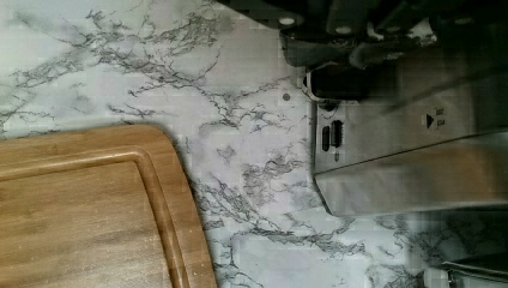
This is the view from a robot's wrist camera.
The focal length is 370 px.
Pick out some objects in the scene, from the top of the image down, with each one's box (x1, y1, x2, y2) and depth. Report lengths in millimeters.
- silver metal appliance: [313, 29, 508, 216], 141 mm
- black plastic object: [310, 65, 374, 102], 205 mm
- black plastic object: [331, 120, 344, 148], 220 mm
- wooden cutting board: [0, 125, 216, 288], 228 mm
- black plastic object: [321, 126, 331, 151], 233 mm
- black plastic object: [439, 252, 508, 283], 214 mm

